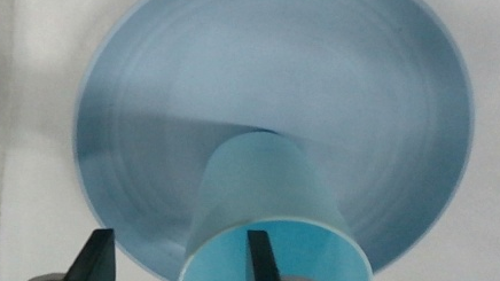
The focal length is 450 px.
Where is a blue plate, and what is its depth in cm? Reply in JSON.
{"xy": [303, 45], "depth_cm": 22.0}
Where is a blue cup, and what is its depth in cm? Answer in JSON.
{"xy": [260, 184], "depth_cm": 18.3}
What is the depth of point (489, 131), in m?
0.243
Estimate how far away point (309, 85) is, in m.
0.228
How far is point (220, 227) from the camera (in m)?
0.164
